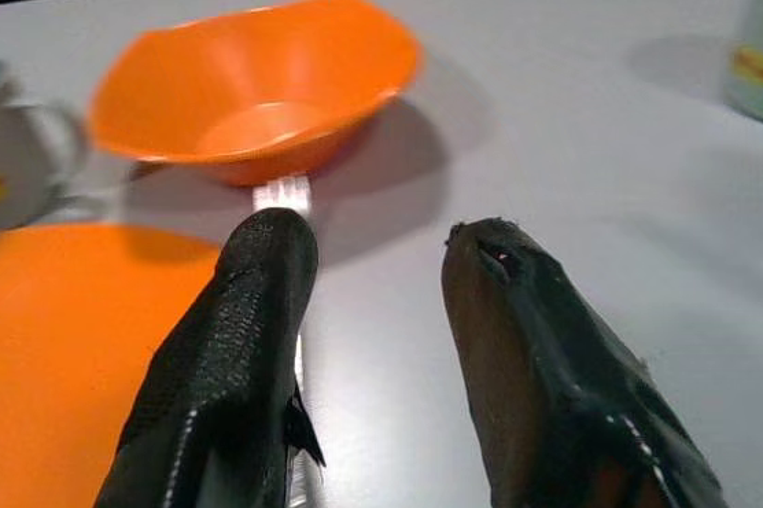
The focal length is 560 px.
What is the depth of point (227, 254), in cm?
8.2
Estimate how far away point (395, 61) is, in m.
0.317
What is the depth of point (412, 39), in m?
0.310
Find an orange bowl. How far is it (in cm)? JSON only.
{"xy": [250, 96], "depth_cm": 38.5}
